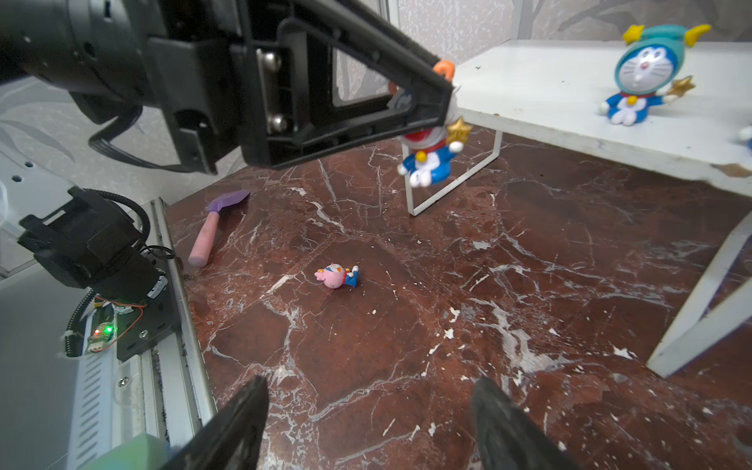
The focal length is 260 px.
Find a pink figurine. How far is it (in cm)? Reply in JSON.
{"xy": [335, 276], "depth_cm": 31.9}
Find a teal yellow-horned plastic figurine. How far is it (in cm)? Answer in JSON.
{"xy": [648, 65], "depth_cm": 15.1}
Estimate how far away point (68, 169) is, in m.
0.518
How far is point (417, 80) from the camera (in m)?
0.102
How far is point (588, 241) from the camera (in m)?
0.312
